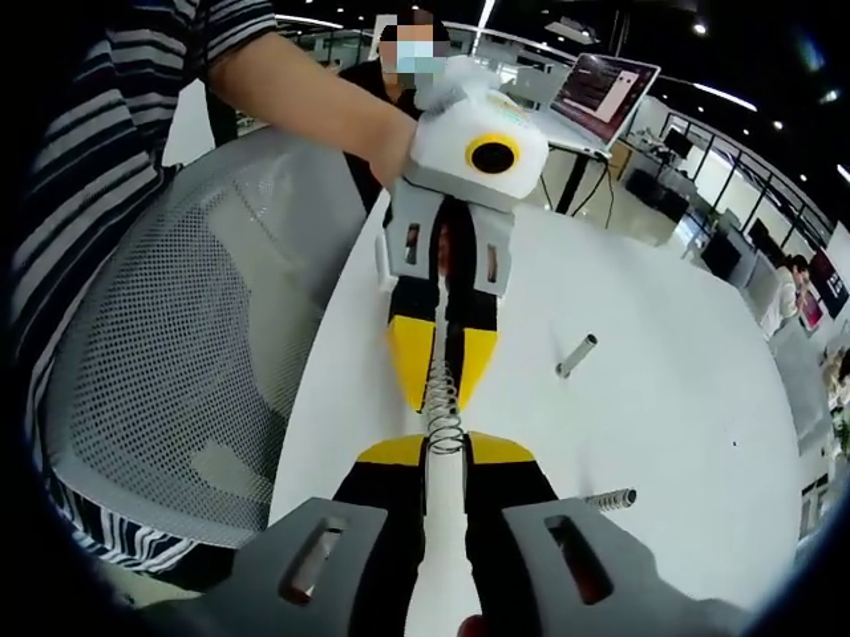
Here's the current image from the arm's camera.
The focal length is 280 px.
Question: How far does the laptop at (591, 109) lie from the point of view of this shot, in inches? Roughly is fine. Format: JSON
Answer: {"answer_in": 17}

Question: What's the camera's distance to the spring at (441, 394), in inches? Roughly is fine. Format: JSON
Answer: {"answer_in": 5}

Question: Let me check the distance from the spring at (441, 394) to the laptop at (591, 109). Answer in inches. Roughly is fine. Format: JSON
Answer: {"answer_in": 26}

